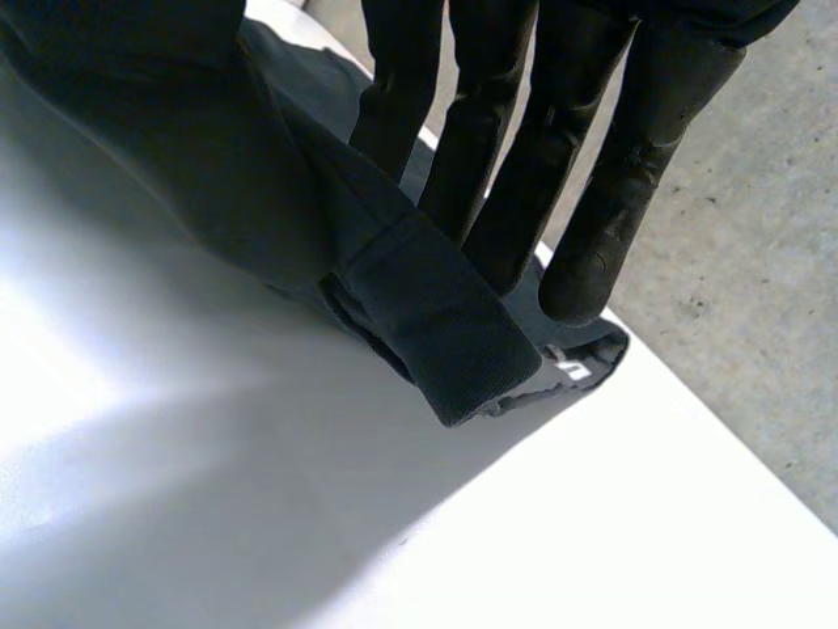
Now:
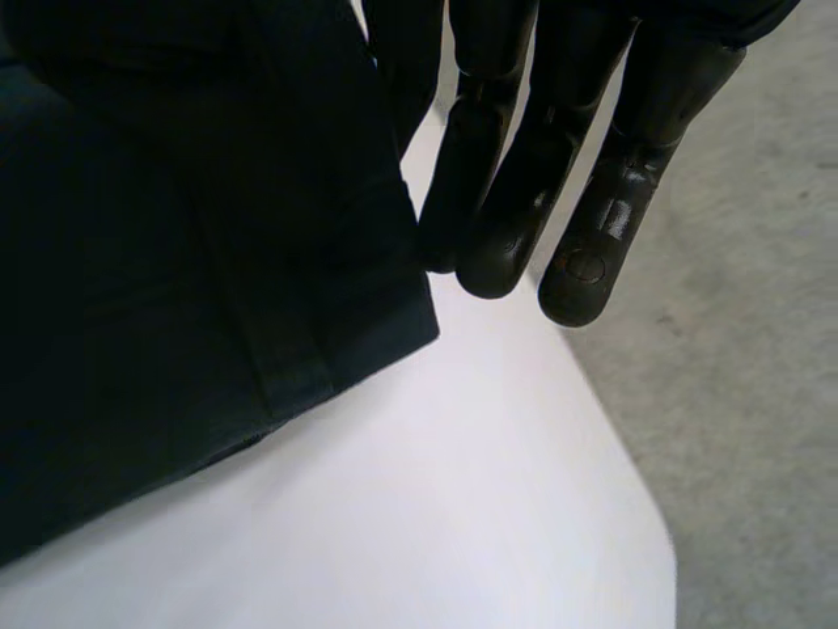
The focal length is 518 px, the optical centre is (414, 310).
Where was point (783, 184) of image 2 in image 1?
out of view
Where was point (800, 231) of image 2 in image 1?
out of view
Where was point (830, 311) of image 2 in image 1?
out of view
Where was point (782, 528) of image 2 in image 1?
out of view
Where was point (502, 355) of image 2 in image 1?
[723, 496]
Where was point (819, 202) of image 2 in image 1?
out of view
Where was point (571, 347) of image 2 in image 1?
[777, 473]
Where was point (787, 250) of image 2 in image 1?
out of view
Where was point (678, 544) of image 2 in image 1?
out of view
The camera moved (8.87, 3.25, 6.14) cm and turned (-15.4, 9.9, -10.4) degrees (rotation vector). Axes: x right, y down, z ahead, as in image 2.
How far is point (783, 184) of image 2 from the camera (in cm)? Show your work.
Match in image 1: out of view, so can't triangulate
Depth ≈ 46.9 cm
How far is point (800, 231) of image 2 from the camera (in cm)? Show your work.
Match in image 1: out of view, so can't triangulate
Depth ≈ 47.1 cm
